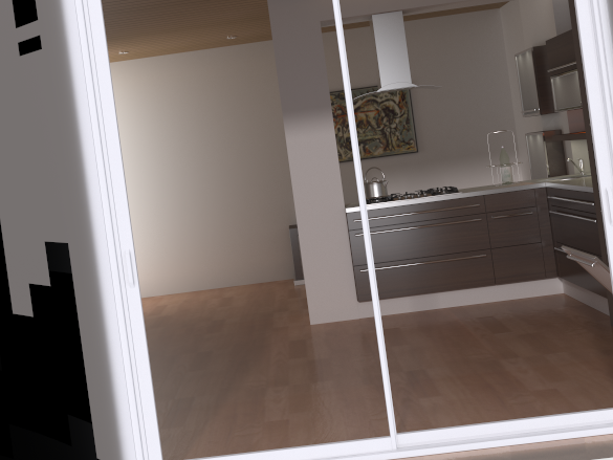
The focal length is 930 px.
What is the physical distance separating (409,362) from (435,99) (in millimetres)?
5081

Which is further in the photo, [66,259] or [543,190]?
[543,190]

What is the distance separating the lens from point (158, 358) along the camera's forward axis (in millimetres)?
7006

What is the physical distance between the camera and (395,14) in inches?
296

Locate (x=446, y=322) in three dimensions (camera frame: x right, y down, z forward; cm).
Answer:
(104, 68, 708)

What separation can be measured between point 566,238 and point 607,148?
3.09 metres

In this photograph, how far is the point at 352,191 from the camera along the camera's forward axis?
10.5 m

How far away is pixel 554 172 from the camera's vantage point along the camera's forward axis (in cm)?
831

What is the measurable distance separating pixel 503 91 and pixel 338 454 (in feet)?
23.0

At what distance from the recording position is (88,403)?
4.15 m

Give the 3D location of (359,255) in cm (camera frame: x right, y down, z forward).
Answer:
(42, 20, 752)

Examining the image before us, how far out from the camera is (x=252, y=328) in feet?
25.6

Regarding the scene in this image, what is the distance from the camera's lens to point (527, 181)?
790cm

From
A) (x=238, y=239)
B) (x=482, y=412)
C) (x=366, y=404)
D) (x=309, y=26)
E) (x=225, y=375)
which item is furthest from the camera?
(x=238, y=239)

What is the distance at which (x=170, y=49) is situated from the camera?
32.6 feet

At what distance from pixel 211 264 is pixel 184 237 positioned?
0.43 m

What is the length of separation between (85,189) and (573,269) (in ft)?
14.0

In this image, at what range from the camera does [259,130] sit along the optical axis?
10.4m

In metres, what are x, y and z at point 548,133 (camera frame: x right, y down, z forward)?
(2.12, -0.85, 8.28)

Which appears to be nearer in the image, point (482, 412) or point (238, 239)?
point (482, 412)

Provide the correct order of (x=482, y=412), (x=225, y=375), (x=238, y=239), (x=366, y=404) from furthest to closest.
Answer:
1. (x=238, y=239)
2. (x=225, y=375)
3. (x=366, y=404)
4. (x=482, y=412)

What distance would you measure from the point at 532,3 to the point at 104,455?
6115 millimetres

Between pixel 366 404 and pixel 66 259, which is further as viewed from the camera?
pixel 366 404
